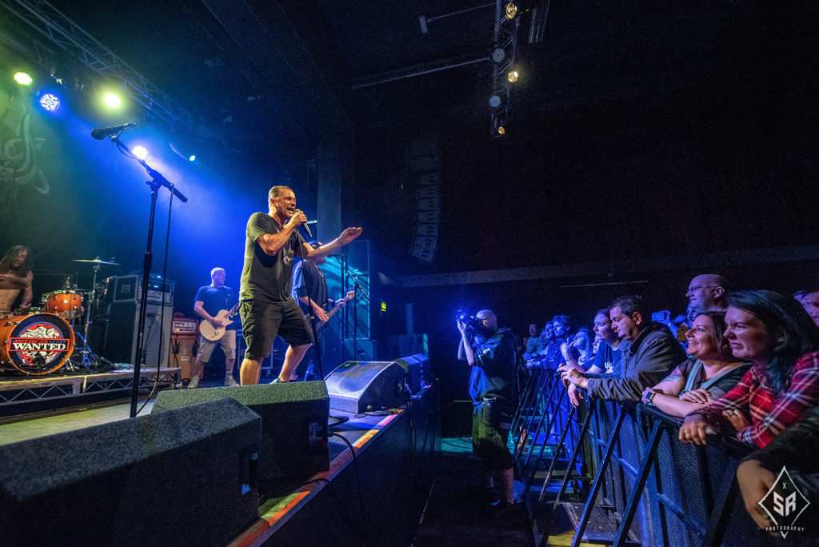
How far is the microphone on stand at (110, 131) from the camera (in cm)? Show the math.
Opposite edges: (90, 133), (135, 126)
Real size ≈ 33.2 cm
Apparent size = √((135 − 90)² + (133 − 126)²) = 46 px
Focal length ≈ 340 px
Distance from the camera = focal length × real size / apparent size = 340 × 33.2 / 46 = 245.4 cm
